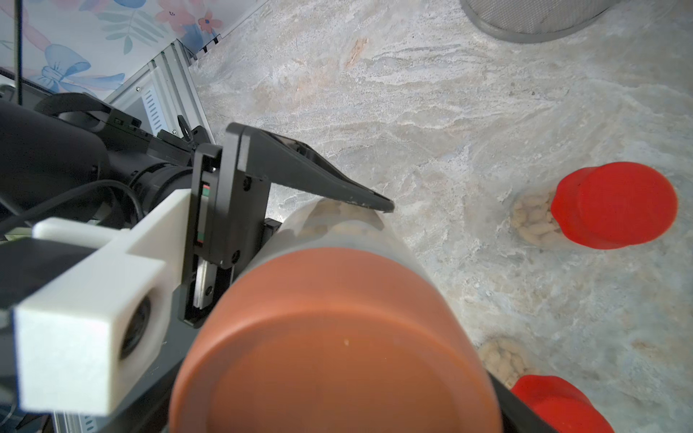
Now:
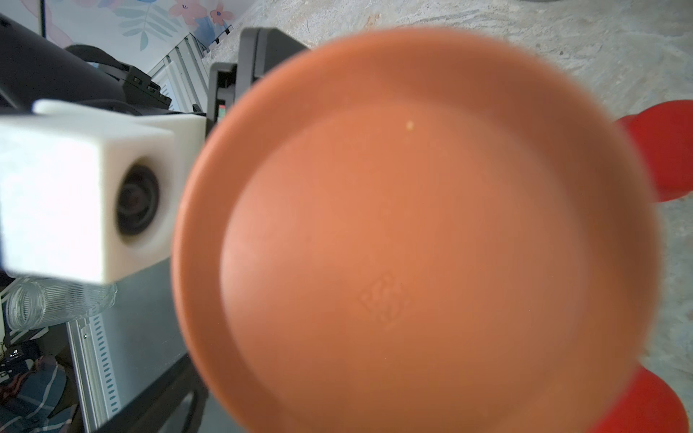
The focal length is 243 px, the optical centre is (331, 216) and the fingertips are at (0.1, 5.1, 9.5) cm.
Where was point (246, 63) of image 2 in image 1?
[230, 155]
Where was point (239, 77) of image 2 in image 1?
[223, 164]
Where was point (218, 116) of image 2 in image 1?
[202, 196]
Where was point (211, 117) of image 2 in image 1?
[195, 192]
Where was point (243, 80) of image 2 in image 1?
[226, 168]
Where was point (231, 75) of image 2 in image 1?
[215, 161]
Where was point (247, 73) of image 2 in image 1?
[230, 164]
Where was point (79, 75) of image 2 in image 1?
[62, 148]
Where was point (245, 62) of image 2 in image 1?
[230, 154]
